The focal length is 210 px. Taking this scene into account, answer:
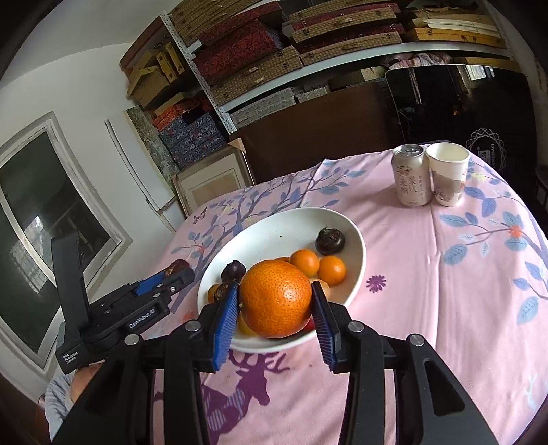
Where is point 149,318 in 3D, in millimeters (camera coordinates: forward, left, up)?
(137, 101, -68)

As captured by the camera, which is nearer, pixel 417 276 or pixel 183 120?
pixel 417 276

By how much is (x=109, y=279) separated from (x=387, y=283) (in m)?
1.40

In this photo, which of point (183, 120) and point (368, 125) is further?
point (183, 120)

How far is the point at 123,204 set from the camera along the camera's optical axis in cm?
113.6

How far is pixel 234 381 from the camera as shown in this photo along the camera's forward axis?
0.687 feet

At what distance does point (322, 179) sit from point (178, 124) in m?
1.30

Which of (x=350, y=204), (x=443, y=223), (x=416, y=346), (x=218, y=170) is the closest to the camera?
(x=416, y=346)

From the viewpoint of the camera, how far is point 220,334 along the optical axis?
72 mm

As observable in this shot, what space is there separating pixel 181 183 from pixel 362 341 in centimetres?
157.9

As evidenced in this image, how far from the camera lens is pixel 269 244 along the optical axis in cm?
38.3

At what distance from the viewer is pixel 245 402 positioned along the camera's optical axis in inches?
7.16

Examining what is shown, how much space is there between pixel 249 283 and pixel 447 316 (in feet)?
0.68

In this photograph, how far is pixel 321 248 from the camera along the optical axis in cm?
29.2

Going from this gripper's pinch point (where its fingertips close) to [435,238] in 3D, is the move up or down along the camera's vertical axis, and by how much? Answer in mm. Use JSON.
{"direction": "up", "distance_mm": 29}

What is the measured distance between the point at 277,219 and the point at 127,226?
124.9cm

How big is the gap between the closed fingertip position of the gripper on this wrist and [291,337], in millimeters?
111

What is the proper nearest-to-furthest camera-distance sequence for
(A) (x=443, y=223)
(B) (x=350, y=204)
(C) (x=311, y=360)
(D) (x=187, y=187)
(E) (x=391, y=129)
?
(C) (x=311, y=360)
(A) (x=443, y=223)
(B) (x=350, y=204)
(E) (x=391, y=129)
(D) (x=187, y=187)

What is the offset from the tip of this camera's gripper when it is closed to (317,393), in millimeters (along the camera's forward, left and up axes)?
(36, -41, -125)

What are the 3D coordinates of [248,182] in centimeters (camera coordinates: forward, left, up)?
(121.8, 16.1, 30.1)

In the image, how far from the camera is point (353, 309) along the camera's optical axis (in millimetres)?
222

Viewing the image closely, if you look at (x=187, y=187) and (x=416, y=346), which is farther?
(x=187, y=187)

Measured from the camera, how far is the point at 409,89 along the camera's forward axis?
2.042 ft

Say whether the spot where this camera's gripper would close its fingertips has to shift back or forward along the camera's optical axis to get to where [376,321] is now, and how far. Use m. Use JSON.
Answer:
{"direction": "forward", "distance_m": 0.068}

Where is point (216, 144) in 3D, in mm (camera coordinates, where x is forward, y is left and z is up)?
(1303, 400, 603)

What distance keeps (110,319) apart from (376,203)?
1.305ft

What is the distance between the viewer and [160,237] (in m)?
1.37
